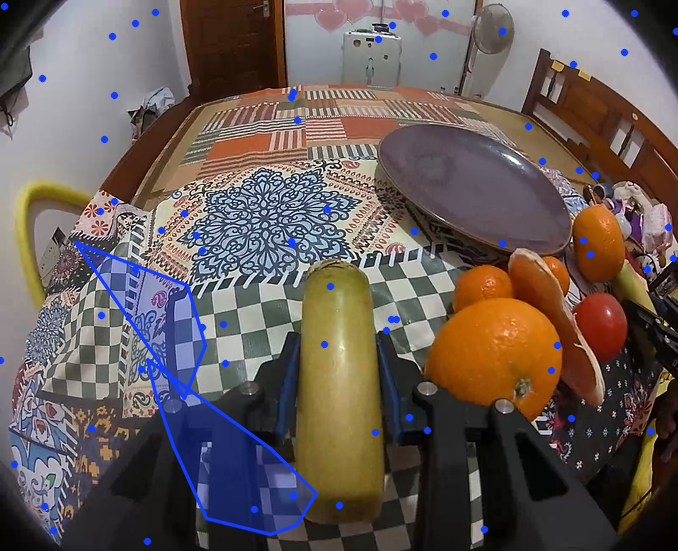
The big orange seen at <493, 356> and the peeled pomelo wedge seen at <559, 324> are 6.3 centimetres apart.
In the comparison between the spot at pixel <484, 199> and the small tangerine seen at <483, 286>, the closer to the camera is the small tangerine seen at <483, 286>.
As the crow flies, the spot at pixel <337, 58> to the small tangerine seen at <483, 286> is 205.4 centimetres.
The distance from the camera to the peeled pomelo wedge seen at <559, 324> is 9.7 centimetres.
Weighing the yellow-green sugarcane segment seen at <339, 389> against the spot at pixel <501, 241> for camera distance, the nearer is the yellow-green sugarcane segment seen at <339, 389>.
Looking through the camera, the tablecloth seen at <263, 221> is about 18.7 centimetres away.
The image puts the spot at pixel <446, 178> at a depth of 20.9 centimetres.
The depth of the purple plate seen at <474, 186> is 20.7 centimetres.
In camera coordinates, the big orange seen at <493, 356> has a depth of 7.5 centimetres.
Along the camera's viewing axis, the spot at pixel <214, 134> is 67.8 centimetres out.
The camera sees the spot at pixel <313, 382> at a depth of 8.9 centimetres.
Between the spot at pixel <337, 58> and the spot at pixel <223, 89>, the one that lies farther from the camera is the spot at pixel <223, 89>.
